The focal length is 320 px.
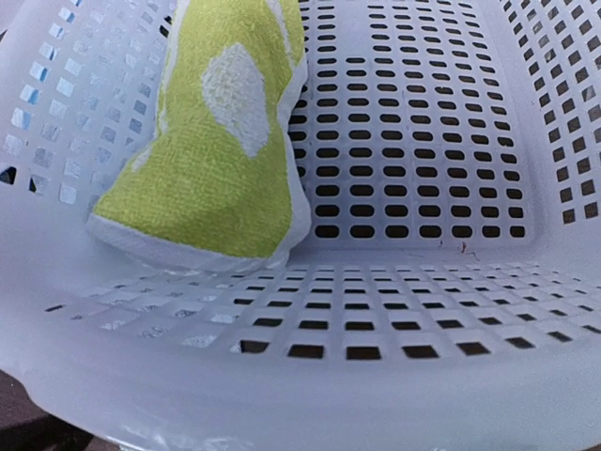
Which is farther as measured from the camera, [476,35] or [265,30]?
[476,35]

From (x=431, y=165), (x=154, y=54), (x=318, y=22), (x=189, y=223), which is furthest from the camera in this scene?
(x=318, y=22)

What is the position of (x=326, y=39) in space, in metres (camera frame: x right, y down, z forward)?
(0.012, -0.108, 0.166)

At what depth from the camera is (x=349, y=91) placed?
157mm

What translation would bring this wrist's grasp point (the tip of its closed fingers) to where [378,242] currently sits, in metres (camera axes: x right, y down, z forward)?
(0.032, -0.046, 0.050)

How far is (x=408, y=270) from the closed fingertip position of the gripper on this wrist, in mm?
62

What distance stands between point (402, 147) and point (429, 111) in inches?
1.06

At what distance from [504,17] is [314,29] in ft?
0.42

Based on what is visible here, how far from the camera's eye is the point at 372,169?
0.486 feet

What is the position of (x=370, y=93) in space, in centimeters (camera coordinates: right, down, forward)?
(3.4, -6.8, 15.6)

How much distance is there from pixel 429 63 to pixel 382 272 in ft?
0.40

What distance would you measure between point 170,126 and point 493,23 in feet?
0.68

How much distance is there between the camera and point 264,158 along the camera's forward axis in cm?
10.7

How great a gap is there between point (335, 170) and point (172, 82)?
8.4 cm

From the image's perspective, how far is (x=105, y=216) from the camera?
8.7 centimetres

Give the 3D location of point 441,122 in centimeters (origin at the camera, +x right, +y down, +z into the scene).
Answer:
(7.0, -5.2, 14.9)

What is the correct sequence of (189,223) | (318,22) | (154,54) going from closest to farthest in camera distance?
(189,223)
(154,54)
(318,22)

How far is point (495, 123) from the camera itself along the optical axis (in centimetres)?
14.5

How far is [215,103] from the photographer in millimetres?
95

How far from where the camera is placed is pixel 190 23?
10.1cm

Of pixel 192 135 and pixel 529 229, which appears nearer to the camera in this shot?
pixel 192 135

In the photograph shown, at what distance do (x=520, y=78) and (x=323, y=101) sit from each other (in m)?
0.12

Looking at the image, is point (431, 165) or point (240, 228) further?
point (431, 165)

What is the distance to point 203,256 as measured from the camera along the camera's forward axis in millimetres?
97

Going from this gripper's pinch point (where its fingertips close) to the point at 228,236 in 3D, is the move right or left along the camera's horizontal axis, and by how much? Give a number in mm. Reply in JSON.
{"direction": "left", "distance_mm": 26}

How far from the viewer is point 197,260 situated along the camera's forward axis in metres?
0.10
